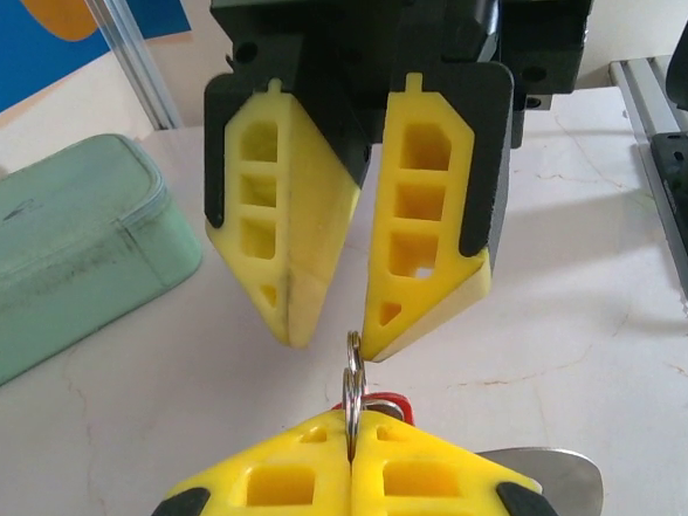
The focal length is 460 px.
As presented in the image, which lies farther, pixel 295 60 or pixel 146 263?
pixel 146 263

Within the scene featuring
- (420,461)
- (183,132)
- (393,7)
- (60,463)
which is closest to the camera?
(420,461)

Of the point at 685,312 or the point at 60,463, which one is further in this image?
the point at 60,463

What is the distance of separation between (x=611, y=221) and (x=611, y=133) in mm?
147

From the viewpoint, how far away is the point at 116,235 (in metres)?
0.39

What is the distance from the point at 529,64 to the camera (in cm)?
12.2

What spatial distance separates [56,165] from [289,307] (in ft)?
1.65

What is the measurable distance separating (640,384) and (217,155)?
272mm

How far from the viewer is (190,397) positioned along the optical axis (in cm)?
33.4

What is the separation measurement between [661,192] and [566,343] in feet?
0.62

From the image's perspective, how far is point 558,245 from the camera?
1.198 feet

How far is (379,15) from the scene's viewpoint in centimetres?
11.0

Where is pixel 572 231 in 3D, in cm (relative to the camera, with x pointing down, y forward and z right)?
(-2.2, 37.4, 18.7)

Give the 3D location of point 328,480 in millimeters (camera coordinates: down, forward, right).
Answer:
(32, 66, -2)

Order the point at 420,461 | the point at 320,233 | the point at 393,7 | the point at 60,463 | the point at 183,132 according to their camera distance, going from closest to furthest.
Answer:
1. the point at 420,461
2. the point at 393,7
3. the point at 320,233
4. the point at 60,463
5. the point at 183,132

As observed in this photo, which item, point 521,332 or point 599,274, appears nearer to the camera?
point 521,332

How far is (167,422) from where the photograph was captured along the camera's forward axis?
1.054 ft

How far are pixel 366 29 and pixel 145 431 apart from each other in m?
0.31

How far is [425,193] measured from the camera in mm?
103

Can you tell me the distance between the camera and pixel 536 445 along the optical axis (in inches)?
9.92

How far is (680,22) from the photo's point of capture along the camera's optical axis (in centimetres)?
55.1

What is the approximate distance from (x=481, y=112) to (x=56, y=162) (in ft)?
1.78

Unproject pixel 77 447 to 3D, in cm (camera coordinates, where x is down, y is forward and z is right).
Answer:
(13.5, 32.3, -18.9)
